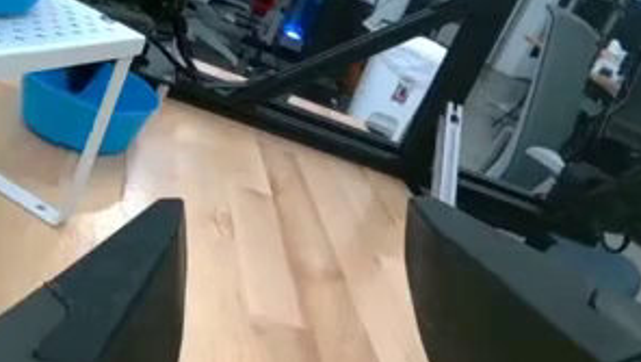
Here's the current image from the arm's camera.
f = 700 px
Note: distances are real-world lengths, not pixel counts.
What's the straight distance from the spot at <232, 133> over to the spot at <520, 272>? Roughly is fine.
Approximately 675 mm.

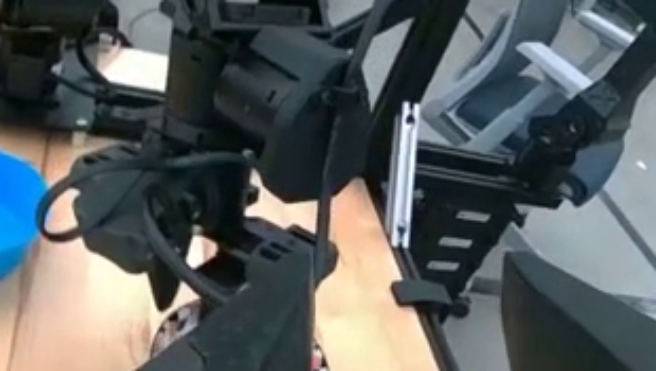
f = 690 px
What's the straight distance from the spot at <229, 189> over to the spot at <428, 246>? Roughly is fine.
Approximately 486 mm.

